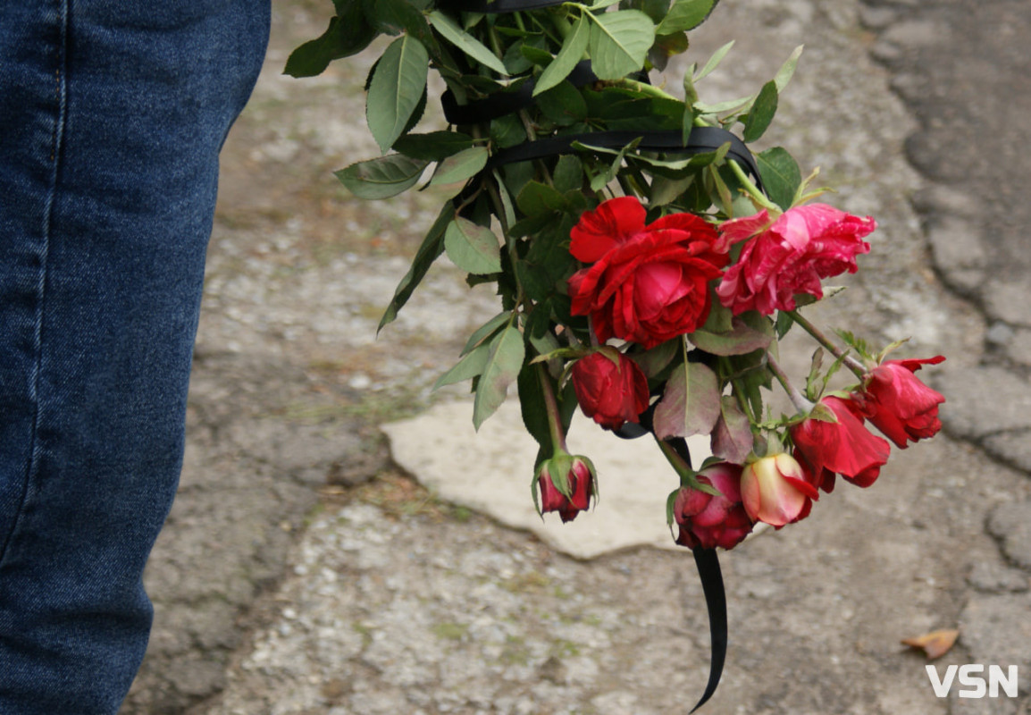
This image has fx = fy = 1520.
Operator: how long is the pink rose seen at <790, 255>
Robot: 84 millimetres.
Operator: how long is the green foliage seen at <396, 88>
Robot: 63 millimetres.
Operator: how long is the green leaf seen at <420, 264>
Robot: 85 millimetres.
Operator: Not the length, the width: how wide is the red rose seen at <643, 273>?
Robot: 72 millimetres.
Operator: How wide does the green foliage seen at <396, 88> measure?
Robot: 29 millimetres.
